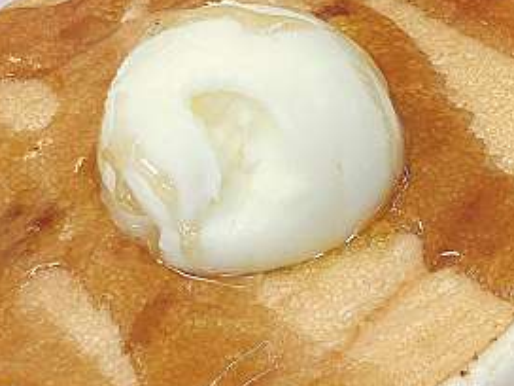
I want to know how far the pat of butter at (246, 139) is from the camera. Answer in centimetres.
35.1 centimetres
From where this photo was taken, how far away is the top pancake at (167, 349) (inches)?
13.4 inches
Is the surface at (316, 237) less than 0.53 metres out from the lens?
yes
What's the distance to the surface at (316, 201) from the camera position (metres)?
0.348 metres
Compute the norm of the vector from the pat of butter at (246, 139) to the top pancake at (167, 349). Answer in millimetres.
35 millimetres
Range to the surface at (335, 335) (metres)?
0.340 metres
